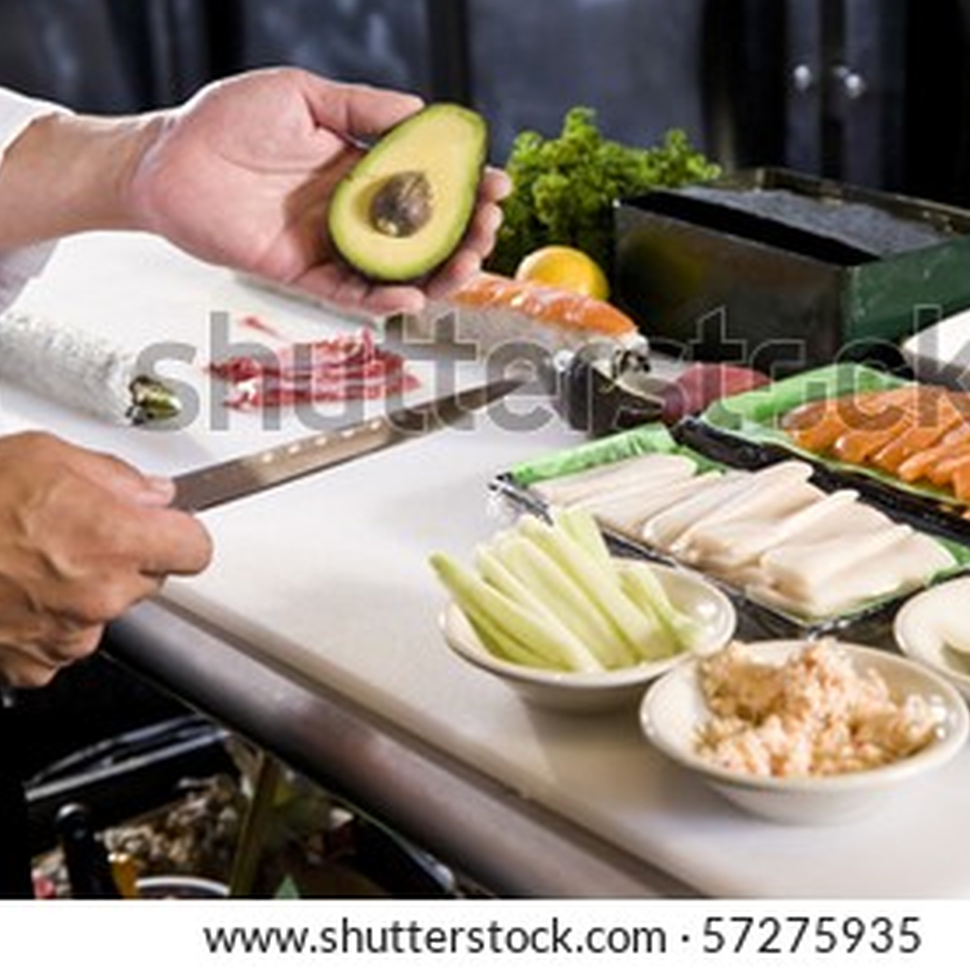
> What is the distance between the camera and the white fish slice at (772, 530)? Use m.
1.3 m
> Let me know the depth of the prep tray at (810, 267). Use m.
1.5 m
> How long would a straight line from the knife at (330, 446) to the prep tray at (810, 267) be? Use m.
0.3 m
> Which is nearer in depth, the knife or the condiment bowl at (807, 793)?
the condiment bowl
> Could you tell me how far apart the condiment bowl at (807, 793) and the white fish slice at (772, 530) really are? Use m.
0.2 m
